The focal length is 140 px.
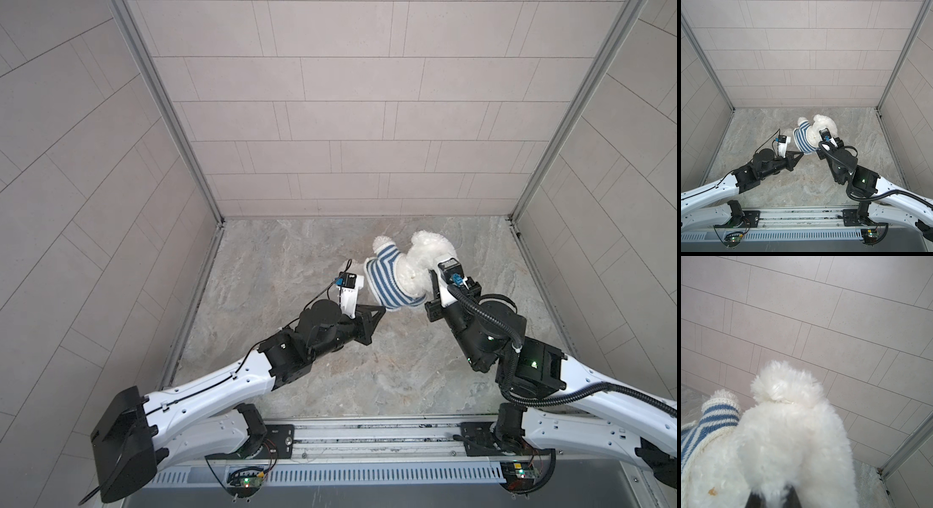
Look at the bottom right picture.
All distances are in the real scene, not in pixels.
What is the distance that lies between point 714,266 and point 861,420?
843 mm

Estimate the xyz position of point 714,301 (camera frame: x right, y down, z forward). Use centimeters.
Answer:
(-39.3, -32.4, 54.5)

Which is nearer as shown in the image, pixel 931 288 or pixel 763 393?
pixel 763 393

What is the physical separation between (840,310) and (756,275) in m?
0.33

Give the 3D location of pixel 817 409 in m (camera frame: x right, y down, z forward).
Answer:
(0.006, 0.016, 0.092)

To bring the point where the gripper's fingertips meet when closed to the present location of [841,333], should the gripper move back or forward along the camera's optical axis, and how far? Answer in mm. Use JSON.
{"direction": "forward", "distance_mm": 492}

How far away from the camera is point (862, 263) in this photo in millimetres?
515

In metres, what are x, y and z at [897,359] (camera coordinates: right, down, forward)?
(0.298, -0.070, 0.599)

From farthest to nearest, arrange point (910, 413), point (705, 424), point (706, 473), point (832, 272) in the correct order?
point (910, 413)
point (832, 272)
point (705, 424)
point (706, 473)

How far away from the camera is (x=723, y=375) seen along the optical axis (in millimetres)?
648

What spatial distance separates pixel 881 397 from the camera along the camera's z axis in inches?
25.45

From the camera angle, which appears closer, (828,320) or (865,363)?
(828,320)

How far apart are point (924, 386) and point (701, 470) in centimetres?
71.6

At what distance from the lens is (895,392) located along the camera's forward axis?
636 millimetres

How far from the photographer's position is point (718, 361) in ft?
2.06

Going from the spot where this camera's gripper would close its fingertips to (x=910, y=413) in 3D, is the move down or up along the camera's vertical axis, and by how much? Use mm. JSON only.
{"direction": "down", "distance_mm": 61}

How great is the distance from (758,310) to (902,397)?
635 mm

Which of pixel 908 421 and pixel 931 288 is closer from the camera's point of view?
pixel 931 288

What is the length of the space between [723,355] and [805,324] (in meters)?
0.40

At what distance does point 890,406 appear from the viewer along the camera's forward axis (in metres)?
0.66

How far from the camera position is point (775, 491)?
6.3 cm

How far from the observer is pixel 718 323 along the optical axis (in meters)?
0.57

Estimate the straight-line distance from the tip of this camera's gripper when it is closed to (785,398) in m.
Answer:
0.05

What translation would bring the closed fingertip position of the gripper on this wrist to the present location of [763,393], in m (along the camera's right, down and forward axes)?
(-0.004, -0.049, 0.003)

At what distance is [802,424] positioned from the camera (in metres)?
0.08

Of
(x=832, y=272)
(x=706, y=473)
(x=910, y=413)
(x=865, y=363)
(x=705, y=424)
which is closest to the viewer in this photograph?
(x=706, y=473)
